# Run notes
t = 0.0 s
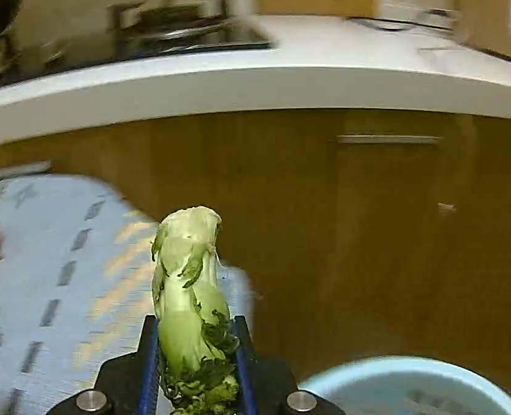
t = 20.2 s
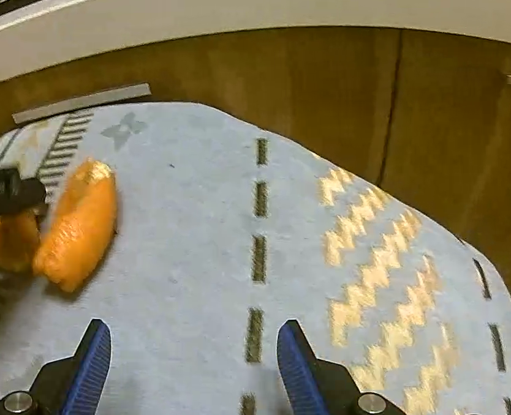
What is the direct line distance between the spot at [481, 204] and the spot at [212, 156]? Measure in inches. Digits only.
16.2
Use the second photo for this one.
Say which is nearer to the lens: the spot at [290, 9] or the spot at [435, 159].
spot at [290, 9]
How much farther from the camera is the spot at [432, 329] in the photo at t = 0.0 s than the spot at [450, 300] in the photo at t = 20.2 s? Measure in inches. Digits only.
22.6
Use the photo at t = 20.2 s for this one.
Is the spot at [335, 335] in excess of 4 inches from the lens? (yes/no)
yes
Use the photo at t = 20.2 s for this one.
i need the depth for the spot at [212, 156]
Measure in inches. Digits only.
9.5
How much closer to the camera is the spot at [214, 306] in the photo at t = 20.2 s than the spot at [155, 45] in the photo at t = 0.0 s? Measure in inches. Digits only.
12.6
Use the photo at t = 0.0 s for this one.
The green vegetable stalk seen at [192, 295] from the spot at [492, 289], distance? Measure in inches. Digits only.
26.2
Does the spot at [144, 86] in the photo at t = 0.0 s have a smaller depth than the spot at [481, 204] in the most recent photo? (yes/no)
yes
